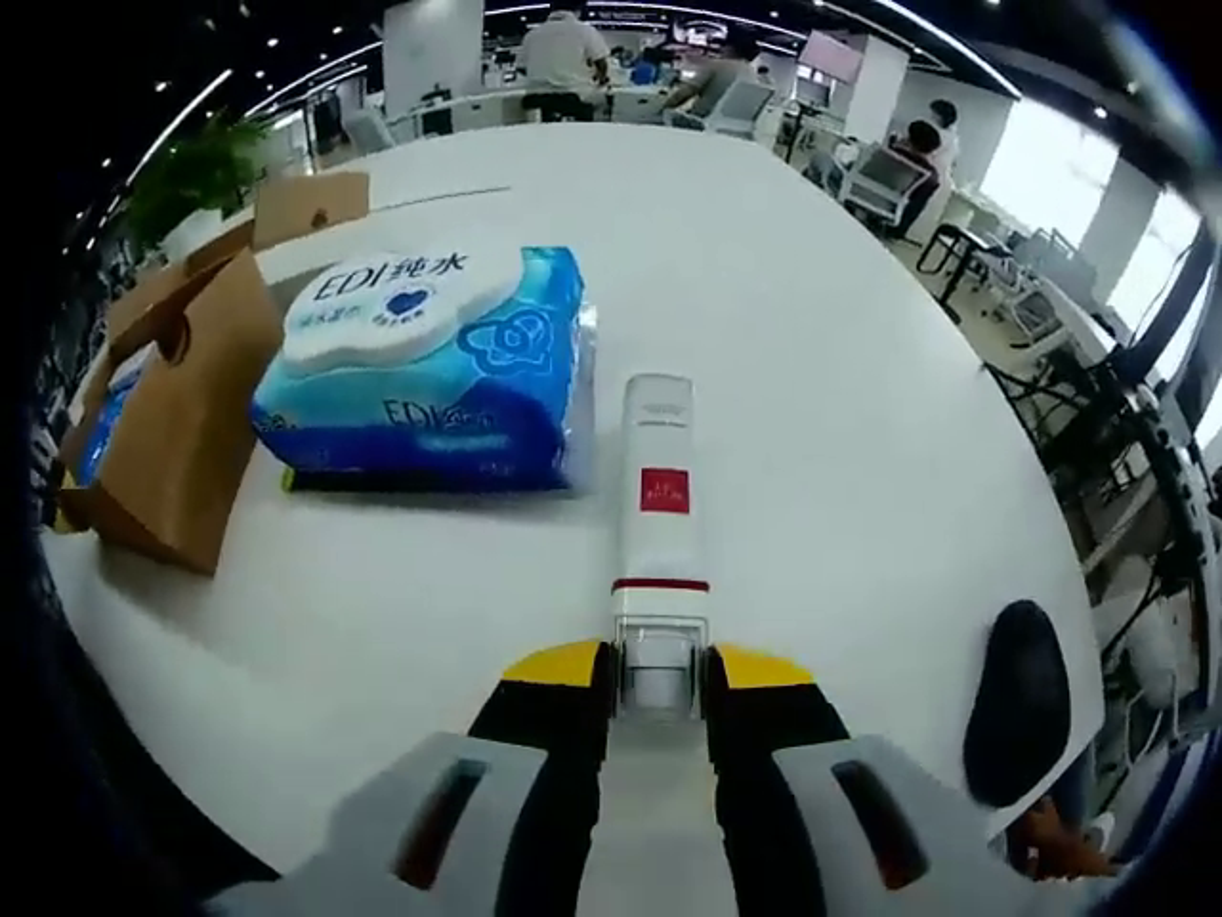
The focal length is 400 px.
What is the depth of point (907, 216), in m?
2.166
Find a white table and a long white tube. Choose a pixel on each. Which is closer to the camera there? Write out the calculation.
White table: at (821, 323), depth: about 24.8 cm
Long white tube: at (655, 493), depth: about 12.6 cm
Comparison: 12.6 < 24.8
Closer to the camera: long white tube
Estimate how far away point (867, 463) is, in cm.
18.4
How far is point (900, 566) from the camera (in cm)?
15.4
